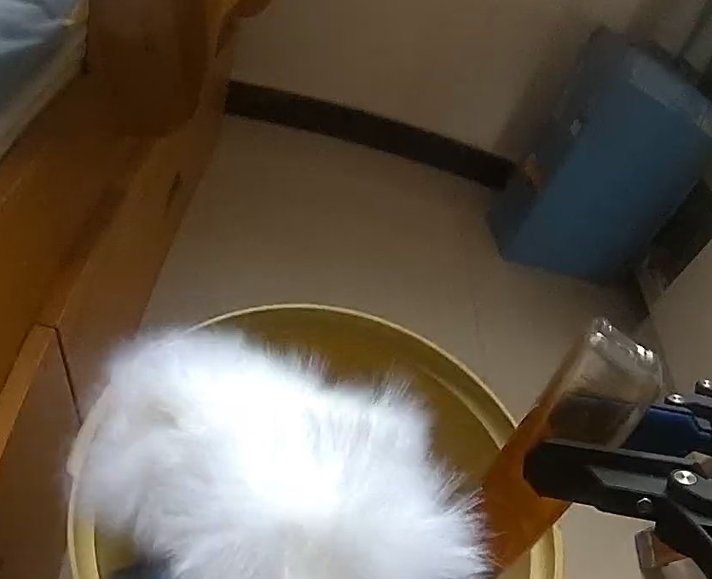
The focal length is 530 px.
true distance the surface at x=411, y=347 to the surface at x=521, y=292 (cm) = 60.0
depth reading for the surface at x=500, y=292 (cm) = 87.5
nearer to lens (the surface at x=521, y=292 / the surface at x=411, y=347) = surface at x=411, y=347
the surface at x=101, y=170 range from camera (cm) = 39.0
the surface at x=399, y=239 distance from lens (cm) = 88.5
the surface at x=226, y=576 / the surface at x=399, y=239 distance (cm) = 82.5
farther item, the surface at x=561, y=146 vs the surface at x=226, y=576 = surface at x=561, y=146
